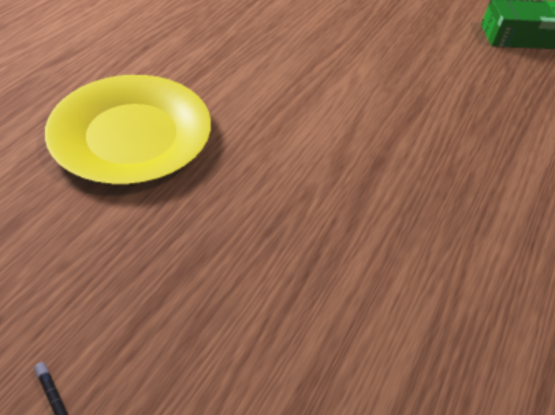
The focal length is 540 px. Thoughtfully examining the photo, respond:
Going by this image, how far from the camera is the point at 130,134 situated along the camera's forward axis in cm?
49.7

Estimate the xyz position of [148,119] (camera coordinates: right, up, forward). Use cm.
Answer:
(-11.9, 8.2, 51.1)

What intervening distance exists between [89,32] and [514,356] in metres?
0.52

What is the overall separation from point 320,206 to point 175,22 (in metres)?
0.30

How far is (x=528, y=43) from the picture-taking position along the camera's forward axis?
0.63 m

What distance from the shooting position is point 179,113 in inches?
20.17

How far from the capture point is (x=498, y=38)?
24.50 inches

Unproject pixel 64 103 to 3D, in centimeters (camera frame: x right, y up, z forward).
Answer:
(-19.2, 9.5, 50.4)

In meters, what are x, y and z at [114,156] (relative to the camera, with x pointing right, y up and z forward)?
(-0.141, 0.044, 0.479)

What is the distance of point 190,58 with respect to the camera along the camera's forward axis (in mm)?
581

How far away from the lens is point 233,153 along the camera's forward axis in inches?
19.50

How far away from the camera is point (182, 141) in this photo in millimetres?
488

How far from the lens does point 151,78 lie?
0.53 m

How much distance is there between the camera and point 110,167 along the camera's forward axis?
0.46 m
